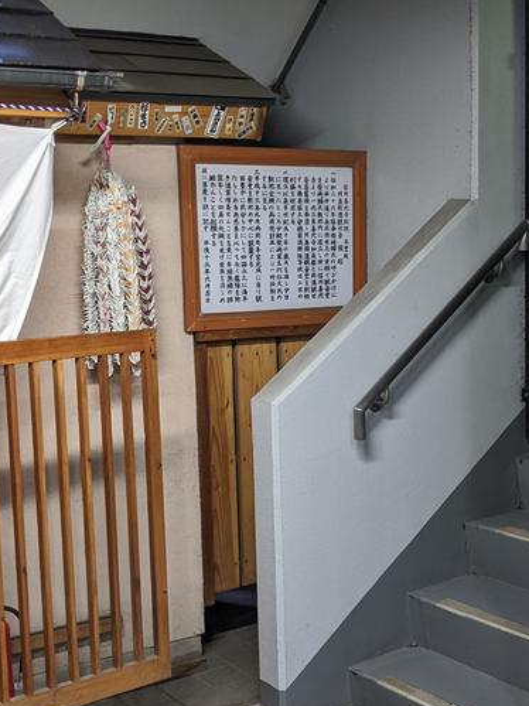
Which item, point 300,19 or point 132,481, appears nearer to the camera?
point 132,481

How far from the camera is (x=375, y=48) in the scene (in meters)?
6.21

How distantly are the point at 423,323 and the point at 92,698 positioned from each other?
225cm

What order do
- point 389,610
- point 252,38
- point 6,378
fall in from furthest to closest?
point 252,38
point 389,610
point 6,378

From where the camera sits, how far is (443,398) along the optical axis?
5697 millimetres

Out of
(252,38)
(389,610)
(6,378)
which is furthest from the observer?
(252,38)

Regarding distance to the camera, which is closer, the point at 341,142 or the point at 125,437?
the point at 125,437

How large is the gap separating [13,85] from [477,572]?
3.12 metres

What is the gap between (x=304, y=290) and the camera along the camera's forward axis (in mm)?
6355

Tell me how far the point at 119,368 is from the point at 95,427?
63cm

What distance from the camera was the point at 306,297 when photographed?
637 cm

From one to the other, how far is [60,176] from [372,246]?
1.84m

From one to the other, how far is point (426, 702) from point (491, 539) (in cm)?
93

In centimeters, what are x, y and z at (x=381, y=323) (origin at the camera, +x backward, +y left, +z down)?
(-543, -54, -14)

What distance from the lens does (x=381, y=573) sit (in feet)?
18.1

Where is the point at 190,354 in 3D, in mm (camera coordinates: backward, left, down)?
(-6024, 372, 9)

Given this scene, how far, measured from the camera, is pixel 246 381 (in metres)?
6.37

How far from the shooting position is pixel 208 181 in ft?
19.4

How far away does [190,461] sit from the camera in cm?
605

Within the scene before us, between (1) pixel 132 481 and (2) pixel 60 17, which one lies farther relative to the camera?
(2) pixel 60 17

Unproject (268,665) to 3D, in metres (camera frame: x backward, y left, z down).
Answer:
(-5.36, -0.02, 1.43)

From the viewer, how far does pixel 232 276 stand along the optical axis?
6.08 metres

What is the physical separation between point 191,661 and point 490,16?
11.6 feet
